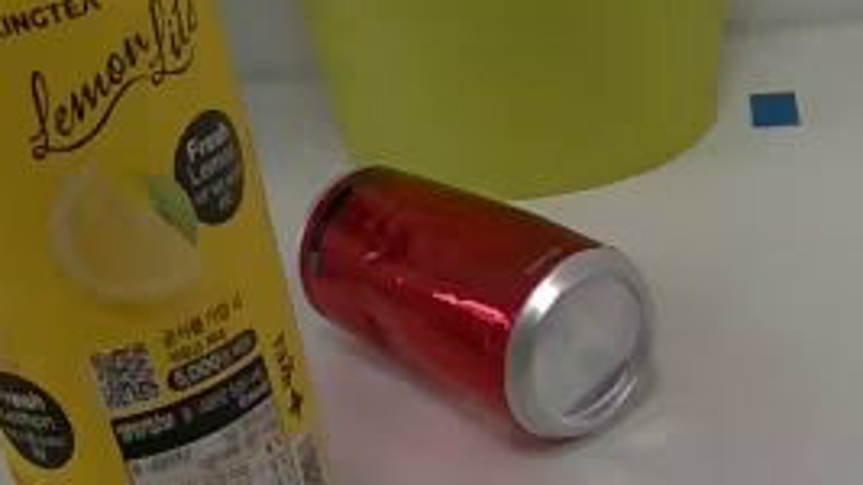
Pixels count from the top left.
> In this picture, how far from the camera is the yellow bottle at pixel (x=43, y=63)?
19.3 cm
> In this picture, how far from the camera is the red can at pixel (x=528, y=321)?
31.6 cm
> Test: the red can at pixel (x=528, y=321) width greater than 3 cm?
yes
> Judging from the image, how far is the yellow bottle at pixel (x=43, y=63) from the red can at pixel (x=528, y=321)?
14.7 cm
